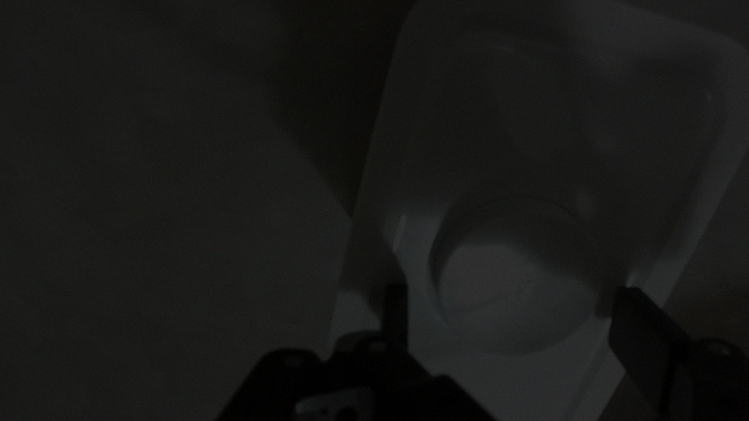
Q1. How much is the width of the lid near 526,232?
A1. 5.2 centimeters

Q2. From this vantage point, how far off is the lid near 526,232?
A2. 15.3 centimeters

